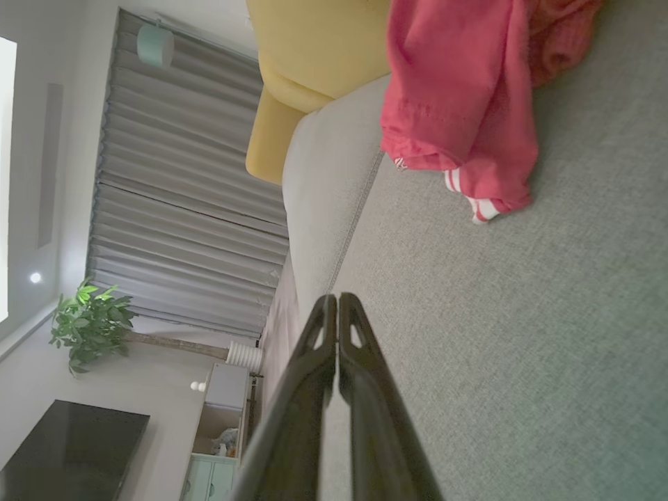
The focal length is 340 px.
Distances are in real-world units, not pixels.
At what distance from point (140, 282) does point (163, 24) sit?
2.508 m

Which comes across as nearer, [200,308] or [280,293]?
[280,293]

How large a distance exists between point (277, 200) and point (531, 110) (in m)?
3.680

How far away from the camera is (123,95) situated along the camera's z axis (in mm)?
3248

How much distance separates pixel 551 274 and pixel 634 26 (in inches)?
4.27

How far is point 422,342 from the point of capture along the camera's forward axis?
211mm

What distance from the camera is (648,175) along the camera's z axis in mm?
123

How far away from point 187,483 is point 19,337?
7.477 feet

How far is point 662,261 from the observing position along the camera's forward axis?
0.111 m

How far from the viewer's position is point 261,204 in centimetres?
374.1

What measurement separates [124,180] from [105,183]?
0.183 meters

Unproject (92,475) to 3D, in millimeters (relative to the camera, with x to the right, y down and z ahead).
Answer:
(-1551, 1442, 2039)

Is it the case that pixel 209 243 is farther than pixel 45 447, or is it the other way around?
pixel 209 243

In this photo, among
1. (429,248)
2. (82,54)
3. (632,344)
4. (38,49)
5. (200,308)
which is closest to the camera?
(632,344)

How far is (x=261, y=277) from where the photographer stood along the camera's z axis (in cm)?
398.9

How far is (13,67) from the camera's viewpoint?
2.357 meters

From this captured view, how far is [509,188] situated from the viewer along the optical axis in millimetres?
164

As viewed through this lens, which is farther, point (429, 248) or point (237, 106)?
point (237, 106)

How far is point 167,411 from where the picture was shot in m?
2.798

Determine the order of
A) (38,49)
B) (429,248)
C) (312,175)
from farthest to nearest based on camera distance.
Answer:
1. (38,49)
2. (312,175)
3. (429,248)

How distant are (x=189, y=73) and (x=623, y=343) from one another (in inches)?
151.39

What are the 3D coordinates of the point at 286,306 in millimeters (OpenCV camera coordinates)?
(-423, 500, 3019)

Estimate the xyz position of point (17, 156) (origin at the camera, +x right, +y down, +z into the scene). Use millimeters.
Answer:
(-2490, -739, 2674)
